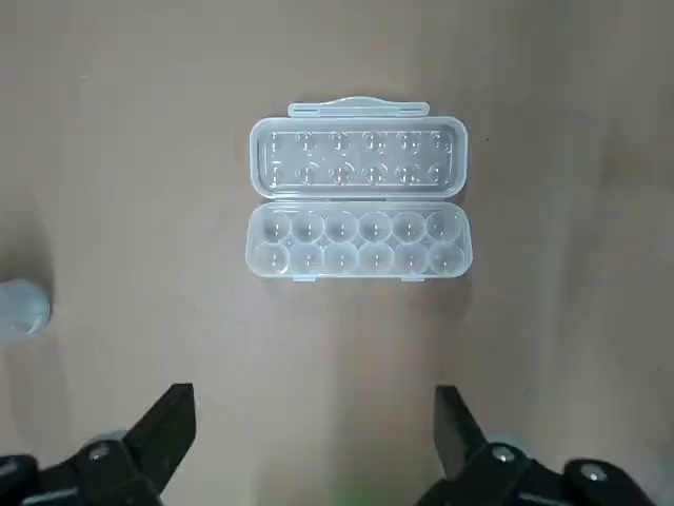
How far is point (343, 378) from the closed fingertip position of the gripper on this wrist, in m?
0.496

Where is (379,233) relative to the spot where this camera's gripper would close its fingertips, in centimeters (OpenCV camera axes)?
(6.6, -8.7, 42.8)

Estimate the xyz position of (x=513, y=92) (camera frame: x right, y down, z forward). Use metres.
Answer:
(0.244, -0.233, 0.567)

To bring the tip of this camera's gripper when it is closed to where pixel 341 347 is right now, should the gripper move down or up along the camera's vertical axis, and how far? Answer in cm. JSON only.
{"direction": "down", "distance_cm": 8.5}

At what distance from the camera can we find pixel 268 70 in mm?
571

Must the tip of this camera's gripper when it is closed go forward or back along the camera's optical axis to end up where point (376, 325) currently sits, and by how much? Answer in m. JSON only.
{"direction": "forward", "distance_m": 0.464}

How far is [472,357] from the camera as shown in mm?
621

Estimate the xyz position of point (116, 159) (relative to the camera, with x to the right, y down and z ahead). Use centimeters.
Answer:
(-32.6, -14.5, 59.5)

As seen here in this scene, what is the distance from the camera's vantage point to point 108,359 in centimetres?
64.4

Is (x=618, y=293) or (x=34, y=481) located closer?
(x=34, y=481)

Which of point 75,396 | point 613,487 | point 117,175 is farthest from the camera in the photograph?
point 75,396

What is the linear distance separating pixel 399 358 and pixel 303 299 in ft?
0.565

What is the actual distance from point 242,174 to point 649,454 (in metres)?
0.760

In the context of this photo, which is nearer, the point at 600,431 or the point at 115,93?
the point at 115,93

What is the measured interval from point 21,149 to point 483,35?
68.3 centimetres

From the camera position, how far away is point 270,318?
2.050 ft

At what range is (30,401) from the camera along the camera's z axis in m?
0.659

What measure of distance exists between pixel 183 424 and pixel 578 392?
66.4 cm

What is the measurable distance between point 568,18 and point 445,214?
30.9 cm

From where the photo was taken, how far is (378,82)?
0.570 m

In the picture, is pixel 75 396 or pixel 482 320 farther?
pixel 75 396

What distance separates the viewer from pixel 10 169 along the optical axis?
60.1 cm

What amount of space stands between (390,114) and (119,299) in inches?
19.33

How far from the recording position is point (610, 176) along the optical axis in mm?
579

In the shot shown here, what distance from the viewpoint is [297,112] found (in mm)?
559

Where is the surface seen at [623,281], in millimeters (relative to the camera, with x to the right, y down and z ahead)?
(422, 34, 599)

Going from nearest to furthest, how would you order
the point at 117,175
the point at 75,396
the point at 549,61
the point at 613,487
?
the point at 613,487 → the point at 549,61 → the point at 117,175 → the point at 75,396
